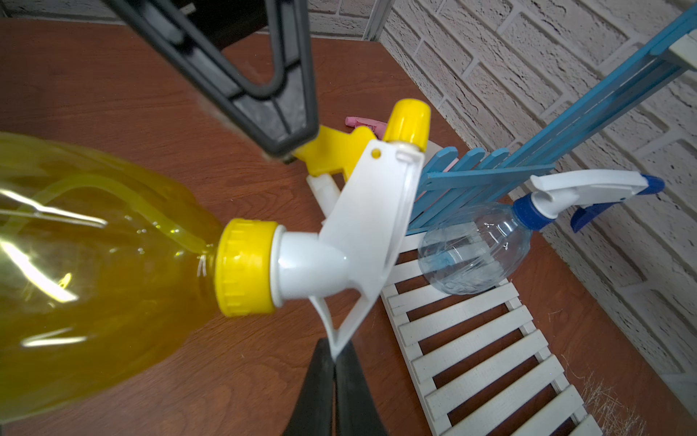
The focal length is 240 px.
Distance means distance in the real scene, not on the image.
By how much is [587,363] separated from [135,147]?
68.2 centimetres

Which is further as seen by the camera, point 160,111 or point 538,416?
point 160,111

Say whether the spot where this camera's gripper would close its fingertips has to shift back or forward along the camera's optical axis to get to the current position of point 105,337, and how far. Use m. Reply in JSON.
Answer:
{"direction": "back", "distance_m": 0.020}

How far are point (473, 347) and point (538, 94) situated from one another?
1.484 feet

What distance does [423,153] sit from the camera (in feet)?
0.316

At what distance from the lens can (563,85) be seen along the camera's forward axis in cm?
43.2

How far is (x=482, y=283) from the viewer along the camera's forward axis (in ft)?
0.919

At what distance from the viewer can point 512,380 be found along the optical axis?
298 millimetres

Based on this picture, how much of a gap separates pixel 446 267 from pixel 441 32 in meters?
0.545

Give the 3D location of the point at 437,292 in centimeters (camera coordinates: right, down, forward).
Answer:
(13.4, 9.6, 32.3)

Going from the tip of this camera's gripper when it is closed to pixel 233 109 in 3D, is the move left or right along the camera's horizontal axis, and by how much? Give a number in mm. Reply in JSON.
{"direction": "left", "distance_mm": 30}

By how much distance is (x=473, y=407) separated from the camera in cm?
27.0

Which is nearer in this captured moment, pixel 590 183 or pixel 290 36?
pixel 290 36

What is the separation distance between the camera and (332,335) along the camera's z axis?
91 mm

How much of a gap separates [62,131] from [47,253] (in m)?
0.333

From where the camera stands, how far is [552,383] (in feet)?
1.029

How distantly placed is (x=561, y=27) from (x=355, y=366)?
609mm

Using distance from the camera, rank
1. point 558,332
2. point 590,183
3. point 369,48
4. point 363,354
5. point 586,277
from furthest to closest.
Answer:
point 369,48
point 586,277
point 558,332
point 363,354
point 590,183

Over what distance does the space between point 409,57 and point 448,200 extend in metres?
0.517

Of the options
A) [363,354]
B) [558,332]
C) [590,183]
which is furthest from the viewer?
[558,332]

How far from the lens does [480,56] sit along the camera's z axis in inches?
20.40

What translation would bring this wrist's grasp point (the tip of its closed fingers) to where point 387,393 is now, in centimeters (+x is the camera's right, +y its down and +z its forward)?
(5.3, 12.4, 16.0)

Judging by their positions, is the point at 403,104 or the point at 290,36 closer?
the point at 290,36

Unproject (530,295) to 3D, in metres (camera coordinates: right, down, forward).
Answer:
(0.312, 0.122, 0.392)

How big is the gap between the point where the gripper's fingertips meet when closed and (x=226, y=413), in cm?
18.3

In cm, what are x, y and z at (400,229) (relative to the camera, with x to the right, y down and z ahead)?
(2.4, 0.5, 9.2)

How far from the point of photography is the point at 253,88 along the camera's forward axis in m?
0.069
